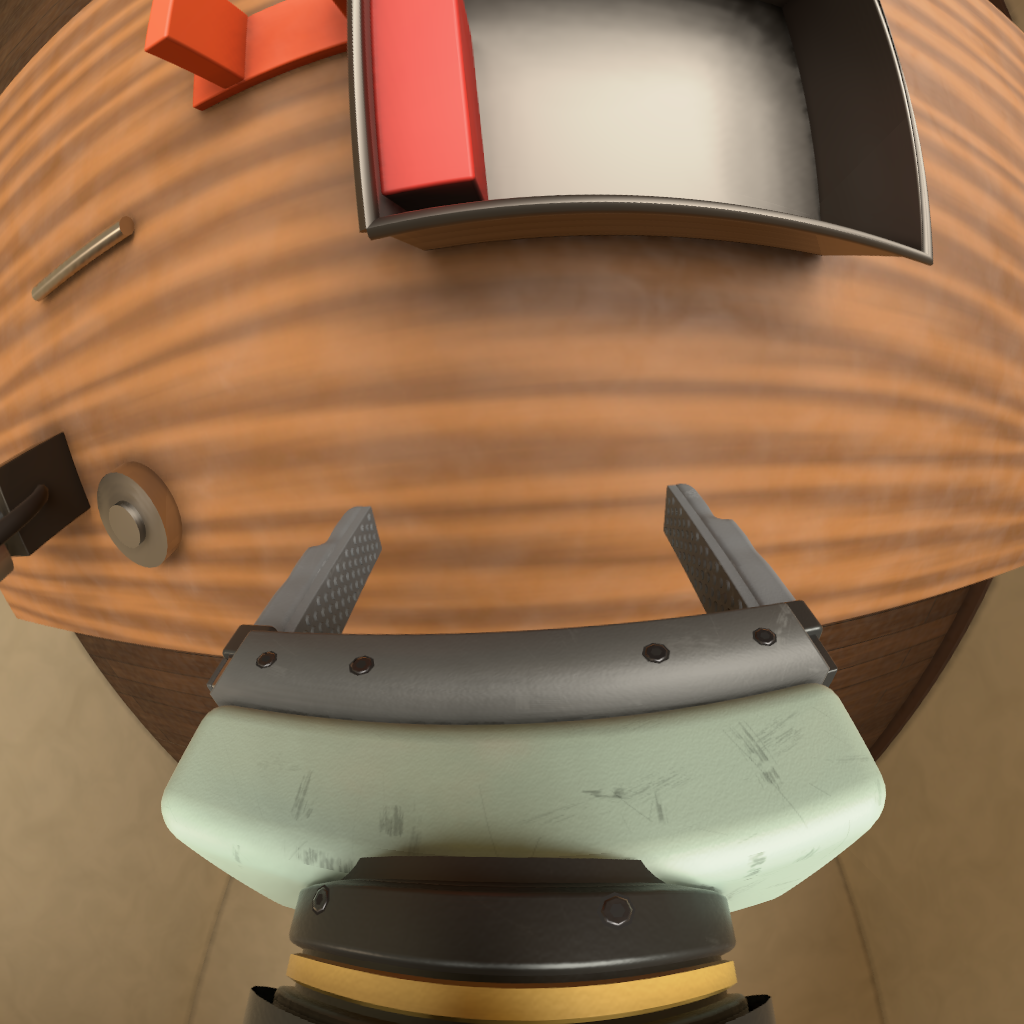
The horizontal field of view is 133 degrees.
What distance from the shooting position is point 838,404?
0.236 m

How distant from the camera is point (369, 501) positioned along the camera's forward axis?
0.912 ft

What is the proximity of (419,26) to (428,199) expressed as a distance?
0.259 ft

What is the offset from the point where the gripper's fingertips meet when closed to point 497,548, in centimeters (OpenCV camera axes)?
(-1.2, 2.2, 12.9)

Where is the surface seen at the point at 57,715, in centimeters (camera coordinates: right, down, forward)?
(-256.0, 114.6, 131.8)

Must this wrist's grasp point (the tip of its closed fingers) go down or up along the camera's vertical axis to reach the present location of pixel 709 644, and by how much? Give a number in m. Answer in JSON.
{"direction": "down", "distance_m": 0.020}

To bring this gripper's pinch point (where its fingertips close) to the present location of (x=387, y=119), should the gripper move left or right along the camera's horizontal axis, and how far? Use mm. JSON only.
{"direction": "left", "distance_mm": 48}

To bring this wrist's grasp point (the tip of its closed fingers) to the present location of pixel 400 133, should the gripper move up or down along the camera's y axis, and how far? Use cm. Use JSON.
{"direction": "up", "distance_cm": 13.9}

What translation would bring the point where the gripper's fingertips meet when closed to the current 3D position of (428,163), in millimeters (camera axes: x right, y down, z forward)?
(-32, -126, -44)

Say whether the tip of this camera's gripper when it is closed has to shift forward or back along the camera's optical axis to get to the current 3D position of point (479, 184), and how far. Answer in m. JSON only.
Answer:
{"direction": "back", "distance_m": 0.025}

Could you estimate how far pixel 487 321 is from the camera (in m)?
0.225

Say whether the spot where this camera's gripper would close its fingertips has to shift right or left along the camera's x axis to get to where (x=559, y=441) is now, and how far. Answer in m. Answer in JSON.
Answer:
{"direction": "right", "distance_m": 0.025}

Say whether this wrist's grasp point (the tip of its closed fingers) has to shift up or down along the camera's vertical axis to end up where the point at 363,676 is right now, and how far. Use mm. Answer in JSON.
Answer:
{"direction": "down", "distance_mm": 26}

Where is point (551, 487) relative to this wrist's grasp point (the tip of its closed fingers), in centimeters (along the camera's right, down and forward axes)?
(2.2, -1.8, 10.7)

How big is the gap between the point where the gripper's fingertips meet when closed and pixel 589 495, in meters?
0.119

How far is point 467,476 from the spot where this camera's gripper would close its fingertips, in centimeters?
11.2

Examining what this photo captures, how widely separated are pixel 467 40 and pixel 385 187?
3.93 inches

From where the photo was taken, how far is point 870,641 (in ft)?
4.695

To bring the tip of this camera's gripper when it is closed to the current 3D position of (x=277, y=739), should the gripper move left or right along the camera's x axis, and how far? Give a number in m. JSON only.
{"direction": "left", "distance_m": 0.039}

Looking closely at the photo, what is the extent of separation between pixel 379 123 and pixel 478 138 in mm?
55
